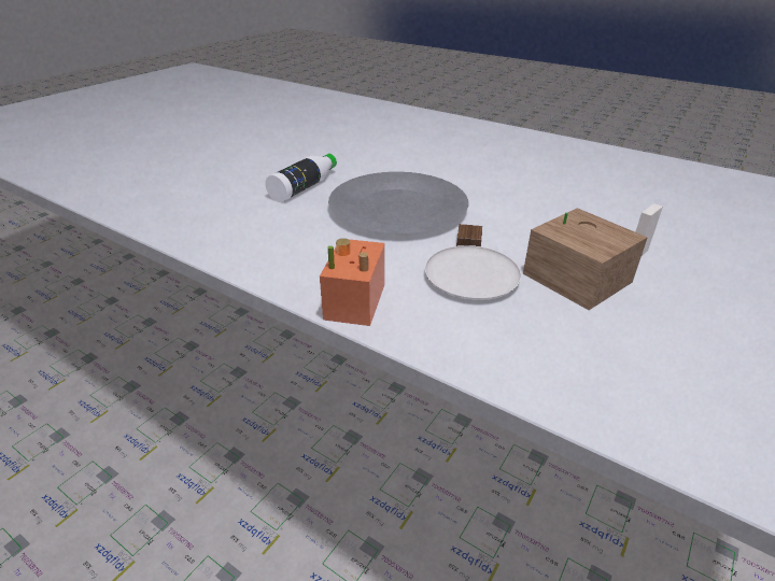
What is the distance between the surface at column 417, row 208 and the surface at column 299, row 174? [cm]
22.8

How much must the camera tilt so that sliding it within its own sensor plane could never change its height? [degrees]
55

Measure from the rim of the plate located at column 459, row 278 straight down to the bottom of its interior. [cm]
1.0

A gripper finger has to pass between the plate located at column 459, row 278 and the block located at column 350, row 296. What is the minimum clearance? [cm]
6.0

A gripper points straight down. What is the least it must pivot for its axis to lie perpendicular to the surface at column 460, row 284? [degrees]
0

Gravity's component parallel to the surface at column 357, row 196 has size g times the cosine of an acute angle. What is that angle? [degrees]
74

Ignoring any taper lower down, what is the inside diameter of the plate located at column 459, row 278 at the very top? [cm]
13.7

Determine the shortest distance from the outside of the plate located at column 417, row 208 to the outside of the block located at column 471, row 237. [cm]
1.4

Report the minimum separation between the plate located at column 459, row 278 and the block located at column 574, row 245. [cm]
0.9

